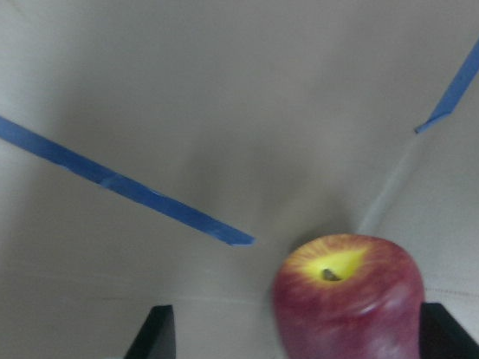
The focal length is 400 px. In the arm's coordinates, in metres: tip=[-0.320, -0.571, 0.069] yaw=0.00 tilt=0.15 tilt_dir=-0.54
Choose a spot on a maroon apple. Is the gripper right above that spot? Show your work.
Maroon apple: at (348, 291)
Where the gripper would land: (270, 247)
Error right in the picture ≈ 0.031 m
Error up in the picture ≈ -0.007 m
Picture right, in the arm's axes = (cos(yaw), sin(yaw)) = (cos(0.00), sin(0.00)) = (1.000, 0.000)
Picture up, in the arm's axes = (-sin(yaw), cos(yaw)) = (0.000, 1.000)
Move = error right × picture right + error up × picture up = 0.031 × (1.000, 0.000) + (-0.007) × (0.000, 1.000) = (0.031, -0.007) m
New position = tip + move = (-0.320, -0.571) + (0.031, -0.007) = (-0.289, -0.578) m
Length of the move = √(0.031² + (-0.007)²) = 0.032 m
Lined up (within 0.02 m)? 0.032 ≥ 0.02, so no
